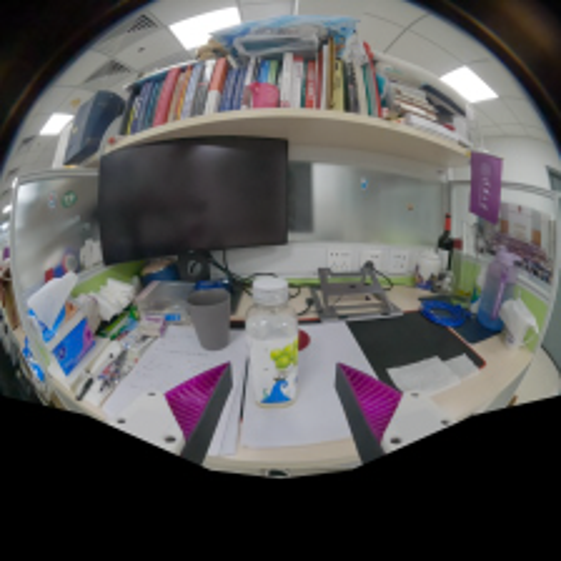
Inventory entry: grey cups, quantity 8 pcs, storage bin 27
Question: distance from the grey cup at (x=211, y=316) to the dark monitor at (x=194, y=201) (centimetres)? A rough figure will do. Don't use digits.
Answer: Thirty-three centimetres.

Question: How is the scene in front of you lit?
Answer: It is lit by bright white ceiling panel lights.

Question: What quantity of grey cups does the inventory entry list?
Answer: The entry lists 8 pcs of grey cups.

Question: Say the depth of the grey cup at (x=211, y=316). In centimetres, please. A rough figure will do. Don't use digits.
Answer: Thirty-six centimetres.

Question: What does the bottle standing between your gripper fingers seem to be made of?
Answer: Clear plastic

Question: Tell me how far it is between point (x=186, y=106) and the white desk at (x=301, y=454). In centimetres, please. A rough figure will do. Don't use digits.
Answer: Seventy-four centimetres.

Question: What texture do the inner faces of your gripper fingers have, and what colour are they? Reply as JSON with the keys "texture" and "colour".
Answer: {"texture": "ridged", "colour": "magenta"}

